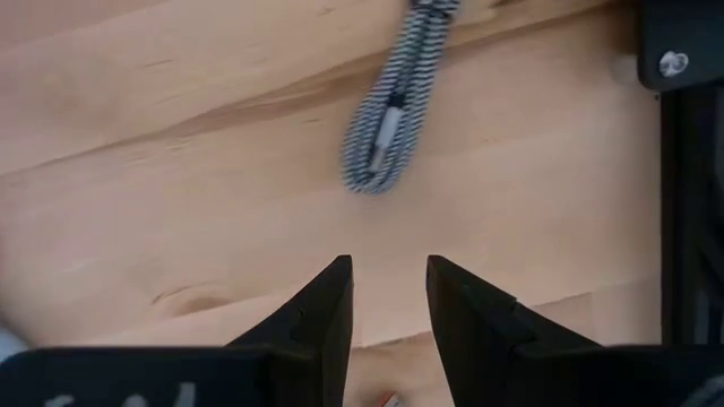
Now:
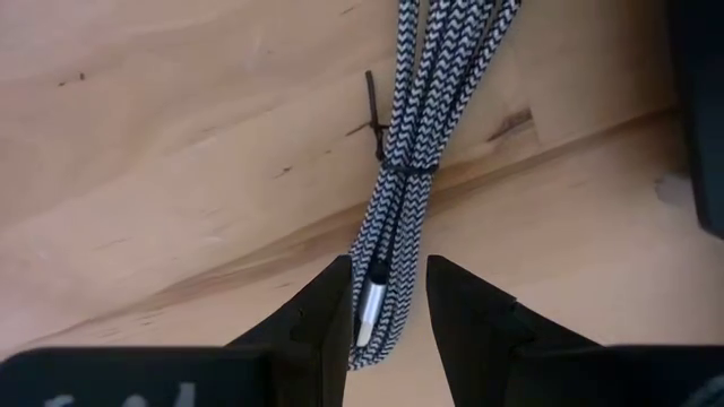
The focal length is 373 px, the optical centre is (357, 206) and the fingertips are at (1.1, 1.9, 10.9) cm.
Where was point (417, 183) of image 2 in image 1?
[437, 27]
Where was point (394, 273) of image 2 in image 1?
[407, 105]
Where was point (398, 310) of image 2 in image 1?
[407, 145]
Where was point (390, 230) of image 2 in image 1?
[410, 67]
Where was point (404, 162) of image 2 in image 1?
[429, 4]
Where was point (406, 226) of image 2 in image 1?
[423, 67]
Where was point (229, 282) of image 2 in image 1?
[263, 112]
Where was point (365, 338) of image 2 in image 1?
[377, 163]
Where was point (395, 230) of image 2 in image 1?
[414, 67]
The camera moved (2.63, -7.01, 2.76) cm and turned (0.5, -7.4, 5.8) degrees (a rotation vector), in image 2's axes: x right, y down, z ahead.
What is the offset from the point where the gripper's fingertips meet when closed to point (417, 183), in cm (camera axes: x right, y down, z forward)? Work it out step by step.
Match in image 1: (437, 27)
Lens distortion: small
Without the rotation = (437, 27) rotated by (-0.5, 7.4, -5.8) degrees = (469, 15)
Shift in y = 15 − 183 = -168 px
Pixels from centre = 15 − 206 = -191 px
Depth = (focal length × move down − pixels from centre × move ahead) / shift = (373 × (-7.01) − (-191) × 2.76) / (-168) = (-2614.73 − (-527.16)) / (-168) = -2087.57 / (-168) = 12.4 cm
Right of the camera = (x − centre x) × depth / focal length = (417 − 357) × 12.4 / 373 = 2.0 cm
Down from the camera = (y − centre y) × depth / focal length = (183 − 206) × 12.4 / 373 = -0.8 cm
Offset = (right, down, depth) − fingertips = (2.0, -0.8, 12.4) − (1.1, 1.9, 10.9) = (0.9, -2.7, 1.5) cm
Between the fingers? no
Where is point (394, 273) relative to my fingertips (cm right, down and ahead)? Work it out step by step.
Match in image 1: (407, 105)
Lens distortion: small
Without the rotation = (407, 105) rotated by (-0.5, 7.4, -5.8) degrees = (446, 99)
Shift in y = 99 − 273 = -174 px
Pixels from centre = 99 − 206 = -107 px
Depth = (focal length × move down − pixels from centre × move ahead) / shift = (373 × (-7.01) − (-107) × 2.76) / (-174) = (-2614.73 − (-295.32)) / (-174) = -2319.41 / (-174) = 13.3 cm
Right of the camera = (x − centre x) × depth / focal length = (394 − 357) × 13.3 / 373 = 1.3 cm
Down from the camera = (y − centre y) × depth / focal length = (273 − 206) × 13.3 / 373 = 2.4 cm
Offset = (right, down, depth) − fingertips = (1.3, 2.4, 13.3) − (1.1, 1.9, 10.9) = (0.2, 0.5, 2.4) cm
Between the fingers? no
